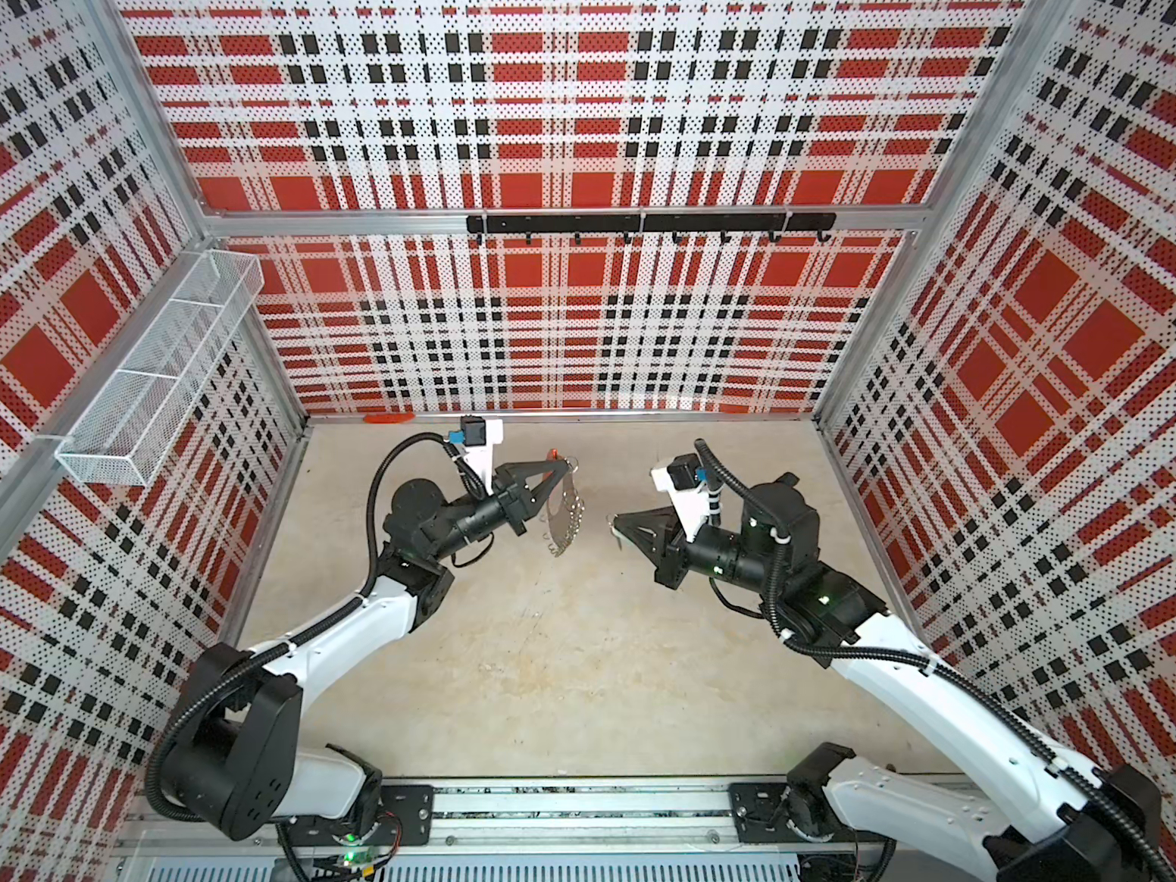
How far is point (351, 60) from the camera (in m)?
0.77
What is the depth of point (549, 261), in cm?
101.4
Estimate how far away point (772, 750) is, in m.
0.81
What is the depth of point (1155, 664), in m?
0.60
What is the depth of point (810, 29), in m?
0.74
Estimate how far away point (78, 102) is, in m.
0.70
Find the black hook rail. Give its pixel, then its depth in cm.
(527, 225), 90.9 cm
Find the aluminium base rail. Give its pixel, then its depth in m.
(517, 842), 0.738 m
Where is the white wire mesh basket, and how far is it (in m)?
(154, 389), 0.758 m
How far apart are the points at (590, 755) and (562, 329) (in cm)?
77.9
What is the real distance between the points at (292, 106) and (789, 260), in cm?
84.8
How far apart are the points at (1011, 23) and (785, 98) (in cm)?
28.6
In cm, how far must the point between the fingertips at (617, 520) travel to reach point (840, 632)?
27.5
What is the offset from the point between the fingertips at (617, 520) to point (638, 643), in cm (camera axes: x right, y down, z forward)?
6.4, 22.0, 20.7
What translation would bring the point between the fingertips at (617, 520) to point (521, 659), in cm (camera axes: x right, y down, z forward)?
-12.6, 24.1, 19.1
